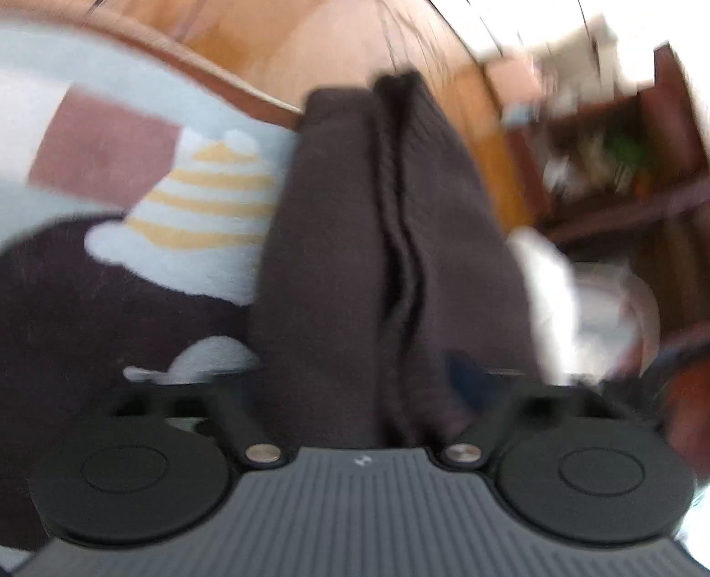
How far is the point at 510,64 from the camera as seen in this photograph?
1.135 metres

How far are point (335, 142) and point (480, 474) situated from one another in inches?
6.75

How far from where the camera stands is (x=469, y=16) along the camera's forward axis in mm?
969

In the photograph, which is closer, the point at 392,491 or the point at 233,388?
the point at 392,491

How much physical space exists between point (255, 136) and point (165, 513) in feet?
0.654

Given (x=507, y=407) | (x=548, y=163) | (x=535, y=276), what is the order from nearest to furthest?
(x=507, y=407)
(x=535, y=276)
(x=548, y=163)

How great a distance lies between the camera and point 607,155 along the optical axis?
0.990 meters

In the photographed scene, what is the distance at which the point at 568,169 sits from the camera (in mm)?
1068

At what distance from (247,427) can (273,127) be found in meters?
0.191

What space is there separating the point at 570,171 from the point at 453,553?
1.398 m

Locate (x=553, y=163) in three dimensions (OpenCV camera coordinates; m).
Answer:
(0.710, -0.448, 1.010)

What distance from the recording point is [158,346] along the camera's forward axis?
0.125 m

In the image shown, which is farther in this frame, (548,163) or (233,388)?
(548,163)

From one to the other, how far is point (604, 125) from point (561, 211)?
0.482 m

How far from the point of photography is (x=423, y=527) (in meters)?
0.043

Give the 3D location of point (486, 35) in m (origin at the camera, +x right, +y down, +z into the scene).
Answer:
(0.547, -1.055, 1.051)

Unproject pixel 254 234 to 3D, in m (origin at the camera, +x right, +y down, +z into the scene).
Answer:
(-0.054, -0.029, 0.174)

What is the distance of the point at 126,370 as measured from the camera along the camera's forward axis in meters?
0.111

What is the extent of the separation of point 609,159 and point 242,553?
1.486 meters

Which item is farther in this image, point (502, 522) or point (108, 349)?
point (108, 349)

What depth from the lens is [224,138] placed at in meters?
0.172

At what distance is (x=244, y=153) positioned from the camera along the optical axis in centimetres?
18.0

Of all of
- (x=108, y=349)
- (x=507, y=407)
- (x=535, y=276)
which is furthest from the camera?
(x=535, y=276)
